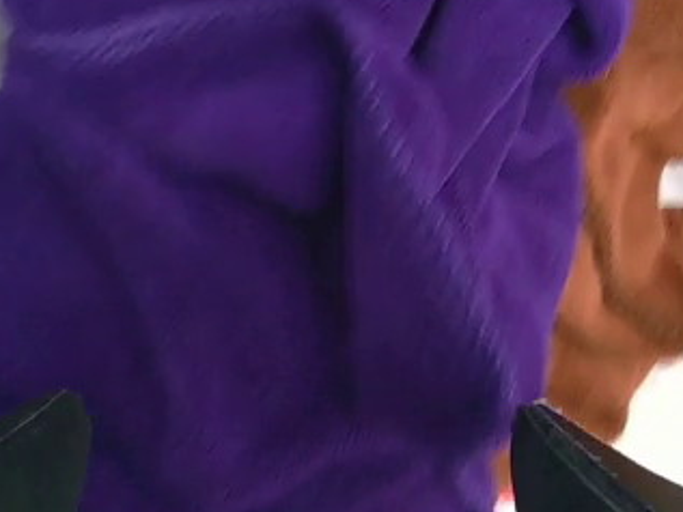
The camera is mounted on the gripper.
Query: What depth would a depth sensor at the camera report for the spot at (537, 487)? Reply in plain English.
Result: The depth is 0.128 m.
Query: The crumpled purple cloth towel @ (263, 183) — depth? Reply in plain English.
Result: 0.173 m from the camera.
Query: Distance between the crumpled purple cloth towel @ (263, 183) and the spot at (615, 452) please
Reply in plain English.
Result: Roughly 0.089 m.
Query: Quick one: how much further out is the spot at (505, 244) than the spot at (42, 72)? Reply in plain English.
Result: My estimate is 0.029 m.
